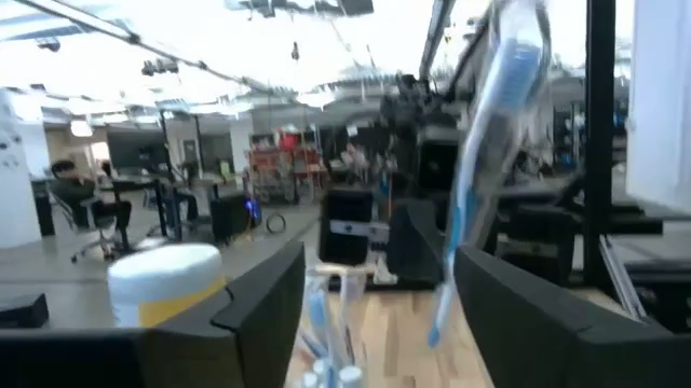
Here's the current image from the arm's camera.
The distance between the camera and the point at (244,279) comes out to 7.8 cm.
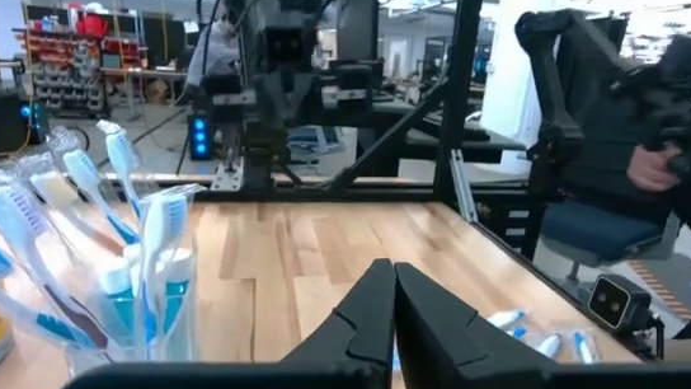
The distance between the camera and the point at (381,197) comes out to 66.8 cm.
